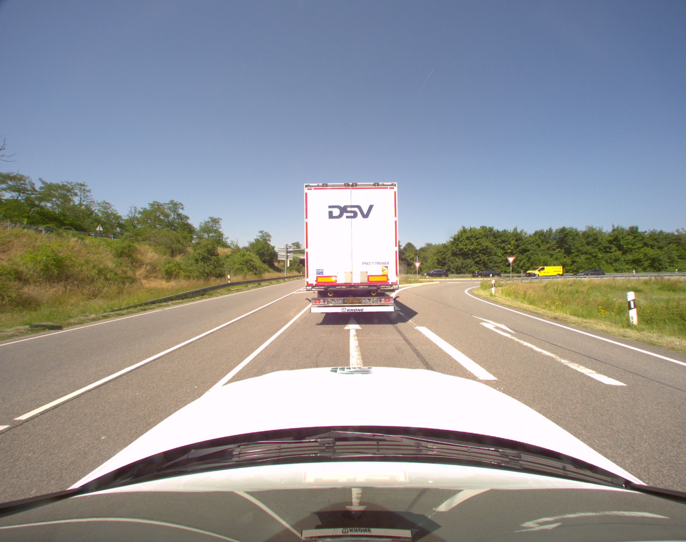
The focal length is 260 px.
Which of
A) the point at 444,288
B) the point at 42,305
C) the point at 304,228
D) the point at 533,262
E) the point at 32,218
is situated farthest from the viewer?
the point at 533,262

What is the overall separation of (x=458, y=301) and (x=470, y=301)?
0.81 m

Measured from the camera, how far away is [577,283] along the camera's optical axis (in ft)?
96.2

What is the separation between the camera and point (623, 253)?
162 ft

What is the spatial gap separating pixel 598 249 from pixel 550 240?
7632 millimetres

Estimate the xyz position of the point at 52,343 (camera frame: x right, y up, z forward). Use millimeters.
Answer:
(-6657, -1654, 5790)

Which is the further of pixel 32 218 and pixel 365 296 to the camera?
pixel 32 218

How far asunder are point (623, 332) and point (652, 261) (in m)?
67.4

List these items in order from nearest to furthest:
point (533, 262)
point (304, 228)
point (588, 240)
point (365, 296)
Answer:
point (304, 228) → point (365, 296) → point (533, 262) → point (588, 240)

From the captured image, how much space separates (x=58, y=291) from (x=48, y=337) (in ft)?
25.5

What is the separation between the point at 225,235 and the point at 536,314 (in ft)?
266

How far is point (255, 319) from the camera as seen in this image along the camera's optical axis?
8.44 metres

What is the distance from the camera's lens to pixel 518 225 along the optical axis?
54.4 metres

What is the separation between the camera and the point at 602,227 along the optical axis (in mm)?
58975

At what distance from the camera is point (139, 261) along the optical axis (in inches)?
888

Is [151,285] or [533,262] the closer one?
[151,285]

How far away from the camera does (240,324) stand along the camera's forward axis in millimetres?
7508

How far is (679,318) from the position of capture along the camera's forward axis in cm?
839

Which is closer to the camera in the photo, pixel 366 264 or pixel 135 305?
pixel 366 264

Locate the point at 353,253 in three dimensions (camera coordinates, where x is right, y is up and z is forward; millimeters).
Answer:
(170, 471, 7523)

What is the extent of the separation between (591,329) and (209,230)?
3385 inches

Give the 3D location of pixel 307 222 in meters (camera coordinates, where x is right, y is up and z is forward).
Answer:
(-1.11, 1.28, 7.15)

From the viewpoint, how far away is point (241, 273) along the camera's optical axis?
33624mm
